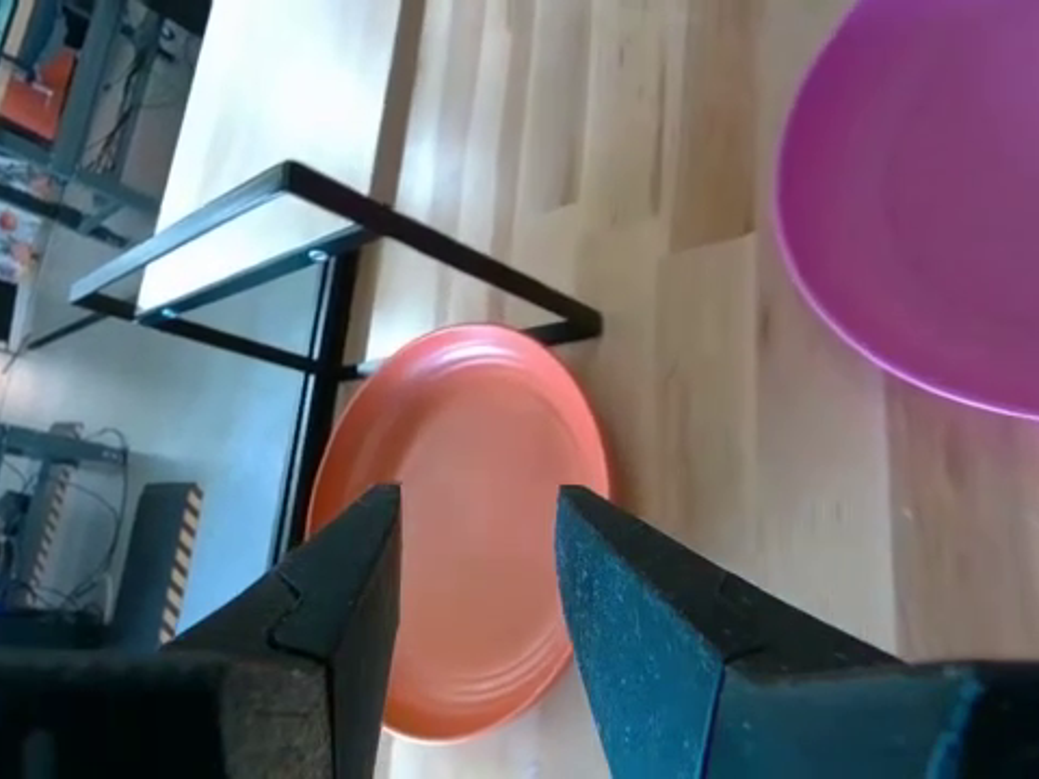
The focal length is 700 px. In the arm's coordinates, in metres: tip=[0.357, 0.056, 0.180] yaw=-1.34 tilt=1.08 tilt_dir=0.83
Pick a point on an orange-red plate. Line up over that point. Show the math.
Orange-red plate: at (468, 423)
Going straight down, the gripper lands at: (872, 634)
Offset right in the image ≈ -0.160 m
Offset up in the image ≈ 0.124 m
Image right, in the arm's axes = (cos(yaw), sin(yaw)) = (cos(-1.34), sin(-1.34)) = (0.229, -0.973)
Image up, in the arm's axes = (-sin(yaw), cos(yaw)) = (0.973, 0.229)
Move = offset right × image right + offset up × image up = -0.160 × (0.229, -0.973) + 0.124 × (0.973, 0.229) = (0.084, 0.184) m
Goal = tip + move = (0.357, 0.056) + (0.084, 0.184) = (0.441, 0.240) m
Length of the move = √(0.084² + 0.184²) = 0.202 m
Lined up before moving (within 0.02 m)? 0.202 ≥ 0.02, so no
